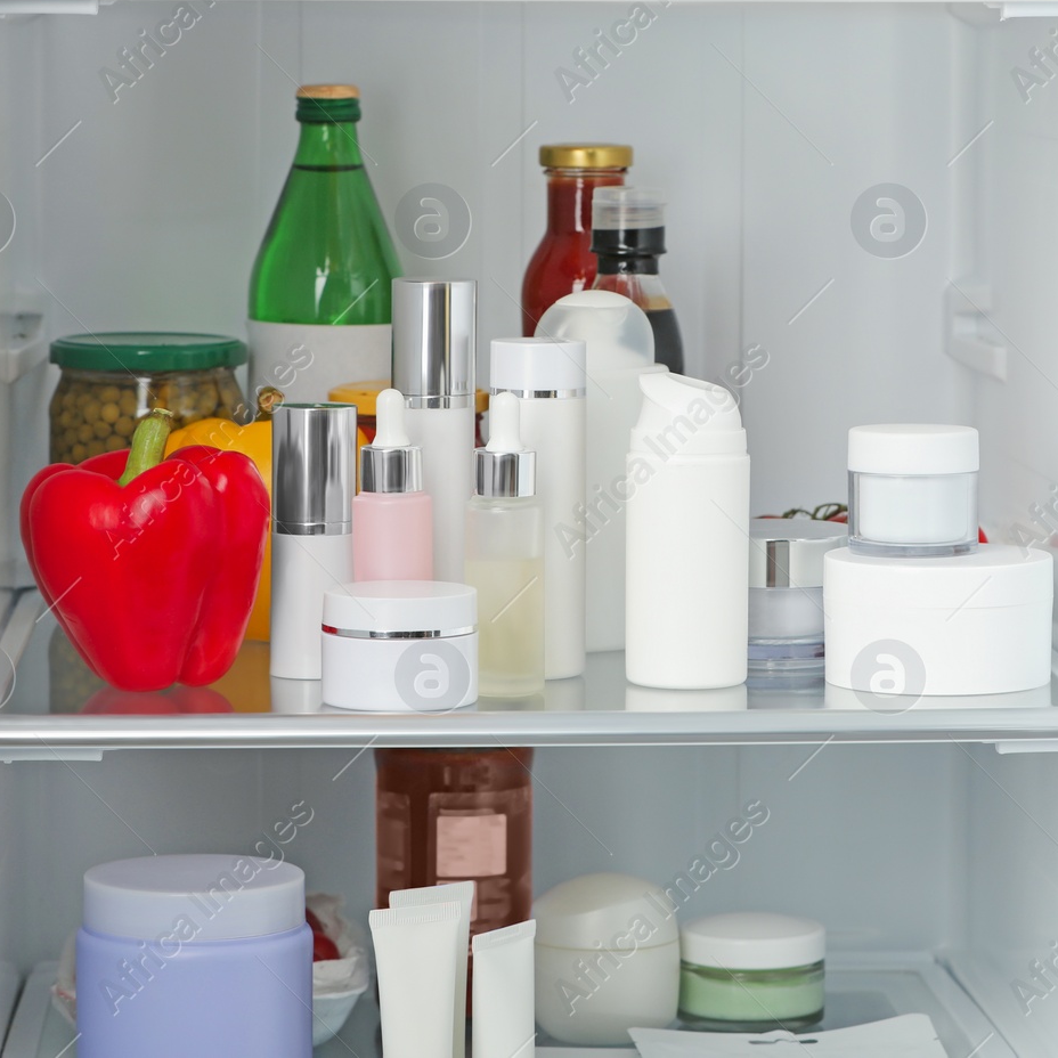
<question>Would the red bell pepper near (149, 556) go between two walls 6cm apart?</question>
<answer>no</answer>
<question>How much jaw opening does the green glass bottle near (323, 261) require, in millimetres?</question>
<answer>Something like 68mm.</answer>
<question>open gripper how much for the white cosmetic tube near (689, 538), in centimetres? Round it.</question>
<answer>Looks like 5cm.</answer>
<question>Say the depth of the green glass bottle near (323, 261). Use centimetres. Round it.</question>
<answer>That's 139cm.</answer>
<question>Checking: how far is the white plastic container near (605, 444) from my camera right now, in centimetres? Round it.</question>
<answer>Depth: 129cm.</answer>
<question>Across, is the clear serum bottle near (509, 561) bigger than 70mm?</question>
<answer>no</answer>
